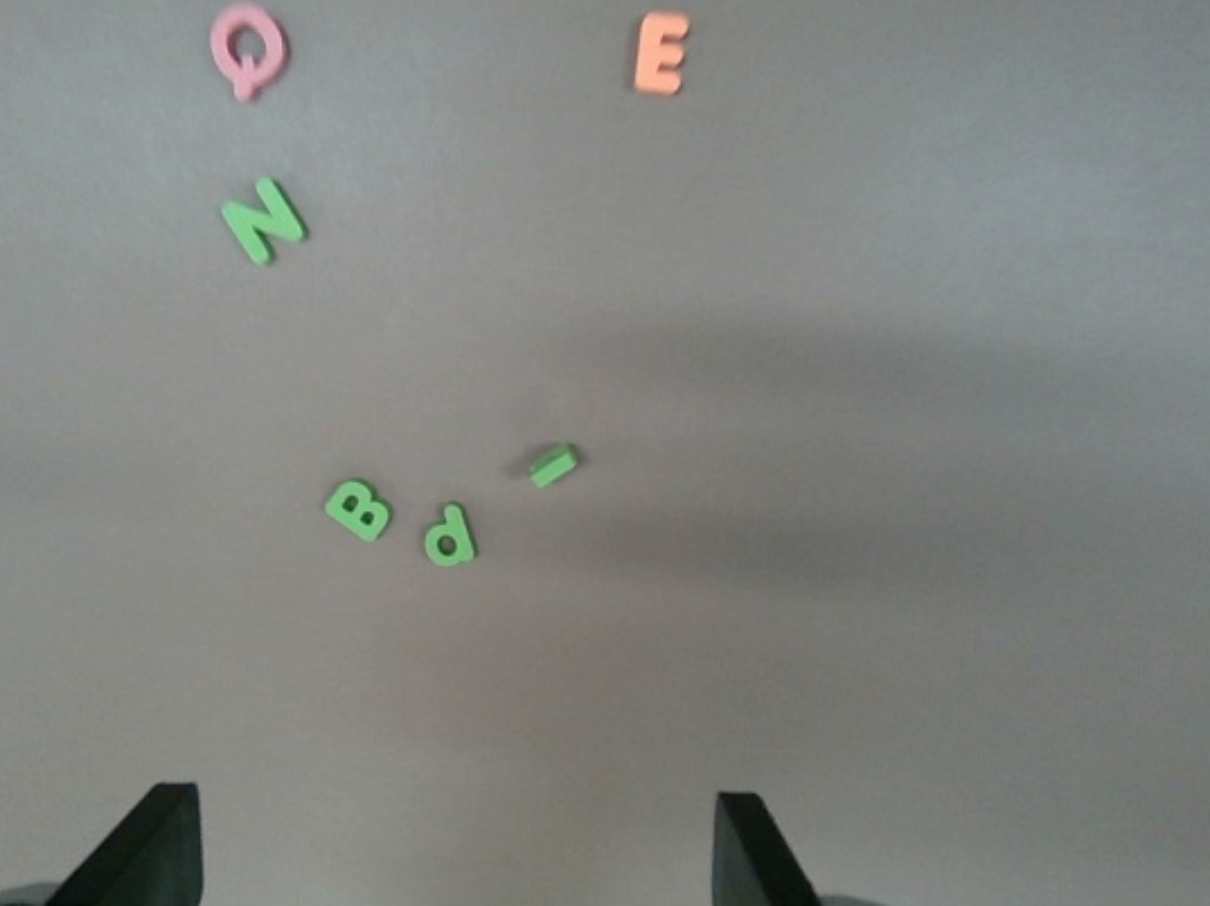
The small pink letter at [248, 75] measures 3 cm across.
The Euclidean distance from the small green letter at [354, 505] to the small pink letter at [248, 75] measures 21 cm.
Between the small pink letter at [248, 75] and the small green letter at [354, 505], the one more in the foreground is the small pink letter.
